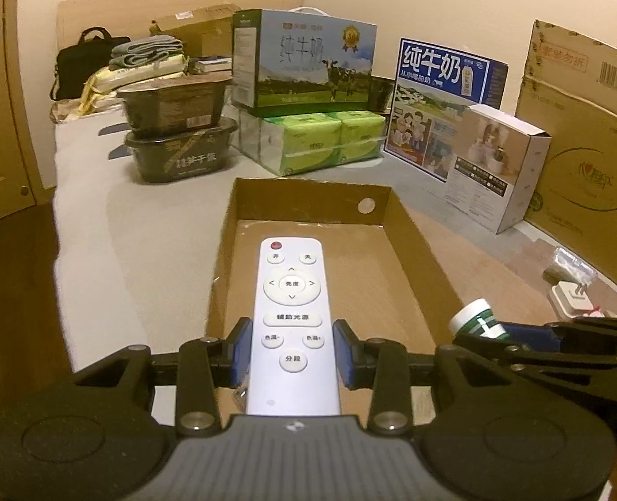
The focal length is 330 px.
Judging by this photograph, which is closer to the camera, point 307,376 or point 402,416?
point 402,416

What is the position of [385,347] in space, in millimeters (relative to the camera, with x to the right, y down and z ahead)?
(24, 31, 100)

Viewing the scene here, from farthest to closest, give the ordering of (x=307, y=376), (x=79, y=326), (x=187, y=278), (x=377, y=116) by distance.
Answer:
1. (x=377, y=116)
2. (x=187, y=278)
3. (x=79, y=326)
4. (x=307, y=376)

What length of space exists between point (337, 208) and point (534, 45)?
1.643 feet

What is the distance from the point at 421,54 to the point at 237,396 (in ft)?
2.212

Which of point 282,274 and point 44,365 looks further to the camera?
point 44,365

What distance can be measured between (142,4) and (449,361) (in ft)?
5.425

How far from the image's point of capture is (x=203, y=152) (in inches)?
20.73

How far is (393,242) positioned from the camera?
42.1 centimetres

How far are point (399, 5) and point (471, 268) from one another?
4.439 ft

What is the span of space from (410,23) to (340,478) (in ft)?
5.169

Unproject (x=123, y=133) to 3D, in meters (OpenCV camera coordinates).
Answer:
(-0.465, -0.295, 0.700)

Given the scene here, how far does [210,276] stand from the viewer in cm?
35.3

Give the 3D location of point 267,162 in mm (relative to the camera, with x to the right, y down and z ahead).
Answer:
(-75, -160, 583)

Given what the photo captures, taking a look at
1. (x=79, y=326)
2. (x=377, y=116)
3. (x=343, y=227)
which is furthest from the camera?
(x=377, y=116)

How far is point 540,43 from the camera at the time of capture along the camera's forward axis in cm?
40.0

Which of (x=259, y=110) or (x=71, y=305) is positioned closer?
(x=71, y=305)

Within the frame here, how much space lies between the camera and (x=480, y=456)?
0.046 meters

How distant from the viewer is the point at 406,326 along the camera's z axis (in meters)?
0.319

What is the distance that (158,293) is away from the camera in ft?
1.055

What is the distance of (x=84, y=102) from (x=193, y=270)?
3.183 ft

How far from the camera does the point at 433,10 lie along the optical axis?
103.3cm

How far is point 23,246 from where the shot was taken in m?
1.025
